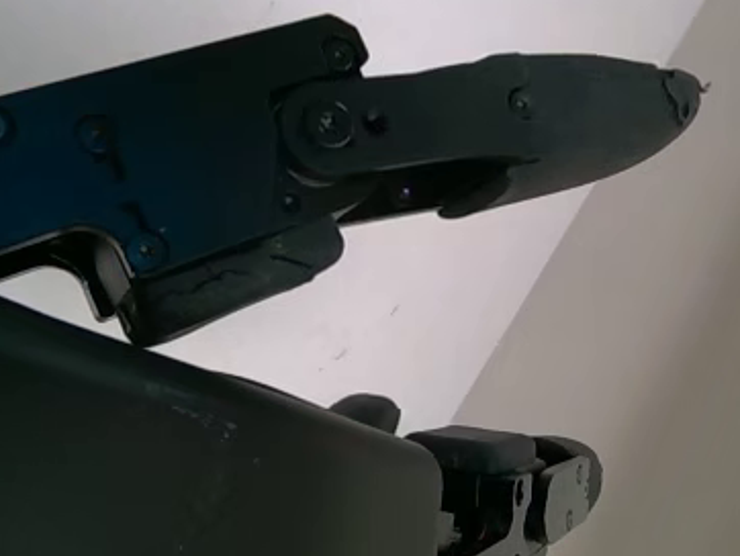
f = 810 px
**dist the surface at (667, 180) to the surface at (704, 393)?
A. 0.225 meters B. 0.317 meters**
A

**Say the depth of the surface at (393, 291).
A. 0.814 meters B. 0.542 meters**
B

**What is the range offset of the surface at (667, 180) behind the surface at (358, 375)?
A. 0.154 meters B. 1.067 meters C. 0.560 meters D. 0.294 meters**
D

